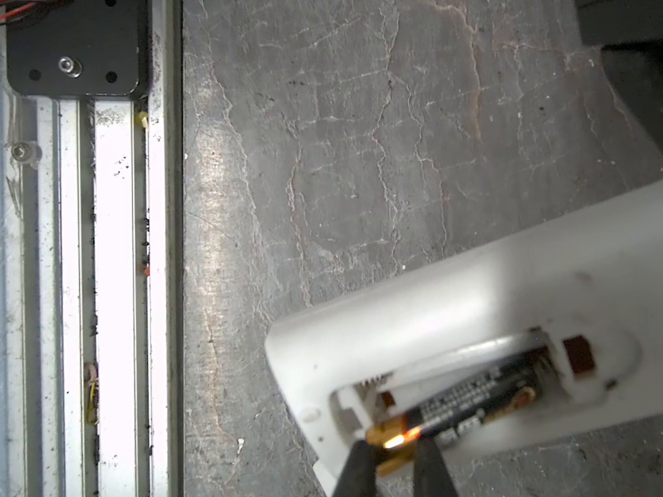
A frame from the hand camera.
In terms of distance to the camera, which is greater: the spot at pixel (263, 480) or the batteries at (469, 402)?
The spot at pixel (263, 480)
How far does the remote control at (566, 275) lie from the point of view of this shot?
Approximately 7.6 centimeters
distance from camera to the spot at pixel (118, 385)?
Approximately 27.2 centimeters
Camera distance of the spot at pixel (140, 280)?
Approximately 27.0 centimeters
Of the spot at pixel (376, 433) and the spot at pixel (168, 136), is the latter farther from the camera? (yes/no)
Yes
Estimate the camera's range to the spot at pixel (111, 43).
Approximately 25.1 centimeters
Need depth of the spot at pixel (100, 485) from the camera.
Approximately 27.7 centimeters
